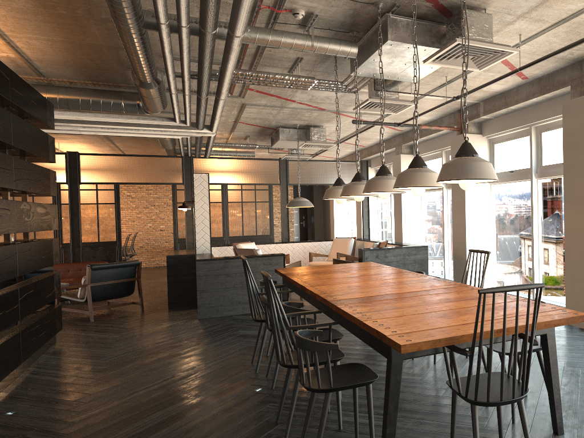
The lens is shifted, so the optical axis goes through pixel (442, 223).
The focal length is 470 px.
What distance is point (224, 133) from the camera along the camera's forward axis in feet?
31.4

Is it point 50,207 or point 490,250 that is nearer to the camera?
point 50,207

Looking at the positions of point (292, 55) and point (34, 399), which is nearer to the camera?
point (34, 399)

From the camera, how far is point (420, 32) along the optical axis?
4.20m

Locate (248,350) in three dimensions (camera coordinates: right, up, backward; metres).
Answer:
(-2.01, -1.32, -4.94)

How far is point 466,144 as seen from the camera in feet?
8.83

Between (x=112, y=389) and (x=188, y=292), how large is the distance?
3.84 m

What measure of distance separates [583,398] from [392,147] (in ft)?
27.0

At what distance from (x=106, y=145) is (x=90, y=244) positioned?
2275 millimetres

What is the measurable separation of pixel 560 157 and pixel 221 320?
513 centimetres

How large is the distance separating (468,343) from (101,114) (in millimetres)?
6191

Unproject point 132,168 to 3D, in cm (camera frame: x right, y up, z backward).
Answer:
(-633, 113, -969)

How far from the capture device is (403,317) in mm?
2699

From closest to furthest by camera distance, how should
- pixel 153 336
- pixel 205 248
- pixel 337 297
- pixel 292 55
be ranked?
pixel 337 297, pixel 292 55, pixel 153 336, pixel 205 248

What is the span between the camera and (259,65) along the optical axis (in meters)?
5.36

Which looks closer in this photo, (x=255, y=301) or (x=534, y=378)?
(x=534, y=378)

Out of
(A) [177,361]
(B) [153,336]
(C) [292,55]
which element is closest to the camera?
(A) [177,361]

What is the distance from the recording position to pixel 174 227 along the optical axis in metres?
10.9

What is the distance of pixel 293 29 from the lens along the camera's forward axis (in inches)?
172

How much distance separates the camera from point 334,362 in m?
3.04

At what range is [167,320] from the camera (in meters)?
6.52

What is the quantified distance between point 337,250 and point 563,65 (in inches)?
248

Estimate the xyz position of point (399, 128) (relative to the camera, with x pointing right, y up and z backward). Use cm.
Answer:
(-87, 192, -956)
